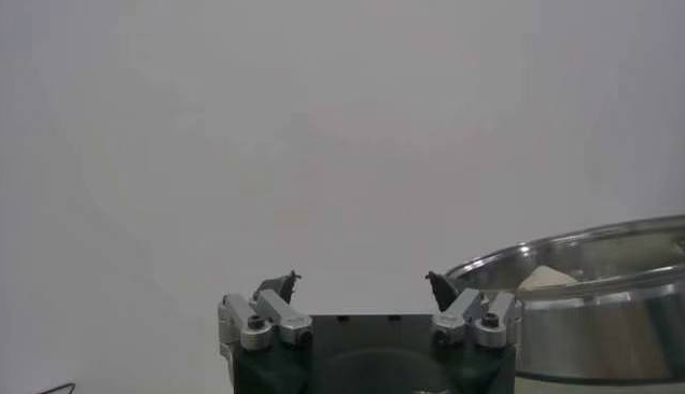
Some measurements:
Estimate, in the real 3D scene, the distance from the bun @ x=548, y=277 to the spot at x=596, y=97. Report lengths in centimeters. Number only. 47.1
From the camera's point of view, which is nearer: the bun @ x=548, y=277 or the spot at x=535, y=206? bun @ x=548, y=277
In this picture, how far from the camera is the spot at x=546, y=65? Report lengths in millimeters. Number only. 675
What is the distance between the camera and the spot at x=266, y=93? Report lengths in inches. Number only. 24.7
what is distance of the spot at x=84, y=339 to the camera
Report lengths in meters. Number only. 0.603
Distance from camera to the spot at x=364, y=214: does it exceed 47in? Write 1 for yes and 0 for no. 0
